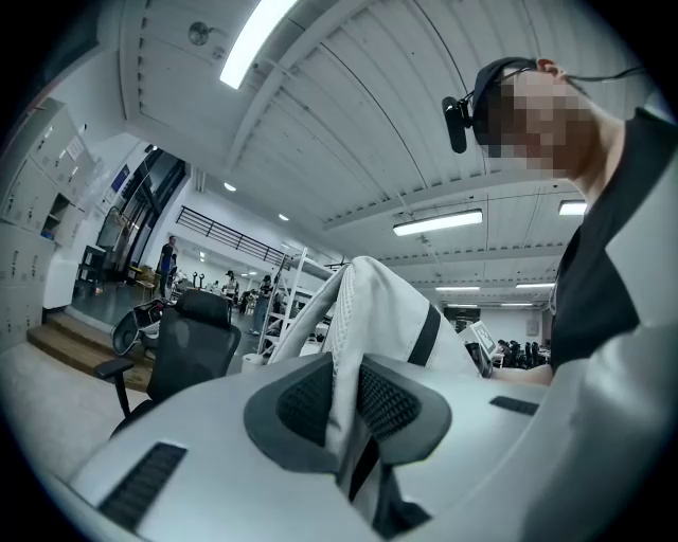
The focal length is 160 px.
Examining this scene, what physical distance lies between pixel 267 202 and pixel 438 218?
2.535 meters

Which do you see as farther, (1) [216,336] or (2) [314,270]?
(2) [314,270]

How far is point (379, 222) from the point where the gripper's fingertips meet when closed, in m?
2.888

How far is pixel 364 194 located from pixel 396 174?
1.892ft

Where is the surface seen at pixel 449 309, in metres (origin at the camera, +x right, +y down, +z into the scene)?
(3.188, 1.102, 4.119)

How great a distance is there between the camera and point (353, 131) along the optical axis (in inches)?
51.85

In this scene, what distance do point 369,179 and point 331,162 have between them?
53.2cm

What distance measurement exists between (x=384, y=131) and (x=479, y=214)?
1.359m

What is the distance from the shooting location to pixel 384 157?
153.5 centimetres

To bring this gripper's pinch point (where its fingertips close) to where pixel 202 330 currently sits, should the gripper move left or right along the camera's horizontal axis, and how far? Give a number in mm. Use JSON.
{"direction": "left", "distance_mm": 872}

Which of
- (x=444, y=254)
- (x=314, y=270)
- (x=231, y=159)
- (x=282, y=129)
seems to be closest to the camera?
(x=282, y=129)

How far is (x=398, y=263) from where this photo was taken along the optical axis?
12.850 feet

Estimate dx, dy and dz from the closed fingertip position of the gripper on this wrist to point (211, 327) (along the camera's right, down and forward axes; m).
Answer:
(-0.832, 0.300, 0.713)

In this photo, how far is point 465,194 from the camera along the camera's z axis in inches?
56.28

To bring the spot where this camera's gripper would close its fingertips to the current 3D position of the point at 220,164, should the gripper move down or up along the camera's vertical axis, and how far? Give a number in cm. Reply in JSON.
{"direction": "up", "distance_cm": 160.9}

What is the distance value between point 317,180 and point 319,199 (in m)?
0.417

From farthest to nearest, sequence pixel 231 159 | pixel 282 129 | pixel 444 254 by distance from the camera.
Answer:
pixel 444 254 > pixel 231 159 > pixel 282 129

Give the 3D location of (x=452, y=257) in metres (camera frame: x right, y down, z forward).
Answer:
(2.379, -0.310, 3.001)

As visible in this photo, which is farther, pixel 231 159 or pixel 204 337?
pixel 231 159

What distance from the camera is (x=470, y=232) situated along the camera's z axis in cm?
224.0

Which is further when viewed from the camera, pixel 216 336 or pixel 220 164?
pixel 220 164

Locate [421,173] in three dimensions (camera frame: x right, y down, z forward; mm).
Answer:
(938, -1169, 1589)

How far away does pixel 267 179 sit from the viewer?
86.50 inches

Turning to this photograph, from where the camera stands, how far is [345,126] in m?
1.271

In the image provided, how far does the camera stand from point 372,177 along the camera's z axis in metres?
1.852

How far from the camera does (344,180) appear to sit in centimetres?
200.0

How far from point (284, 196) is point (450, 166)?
247.0cm
